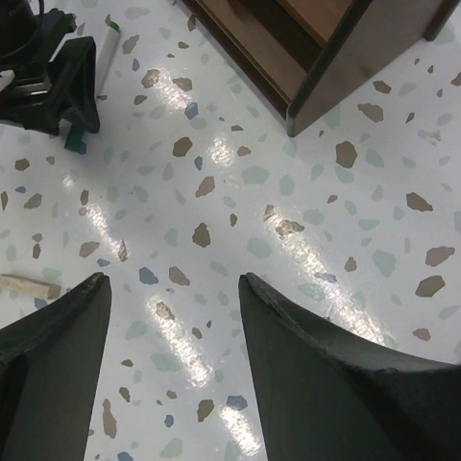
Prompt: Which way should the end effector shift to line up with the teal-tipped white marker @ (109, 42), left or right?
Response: left

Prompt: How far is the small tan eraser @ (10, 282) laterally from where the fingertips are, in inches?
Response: 5.6 in left

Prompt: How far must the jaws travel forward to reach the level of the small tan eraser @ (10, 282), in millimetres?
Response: 96 mm

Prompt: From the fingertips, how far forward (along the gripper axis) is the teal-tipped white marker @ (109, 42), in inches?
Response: 10.9 in

